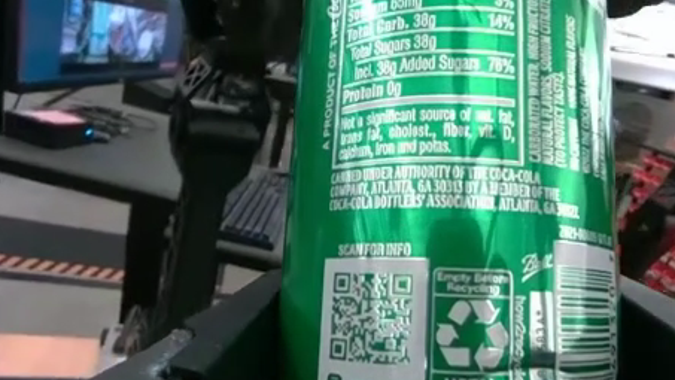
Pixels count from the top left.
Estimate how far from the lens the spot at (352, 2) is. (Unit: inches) 3.5in
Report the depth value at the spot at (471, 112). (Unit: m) 0.078m
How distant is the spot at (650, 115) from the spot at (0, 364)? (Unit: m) 4.800m
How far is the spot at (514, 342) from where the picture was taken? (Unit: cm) 7.0cm
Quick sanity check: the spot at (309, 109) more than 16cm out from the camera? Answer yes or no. no
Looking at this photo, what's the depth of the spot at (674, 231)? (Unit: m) 0.650m
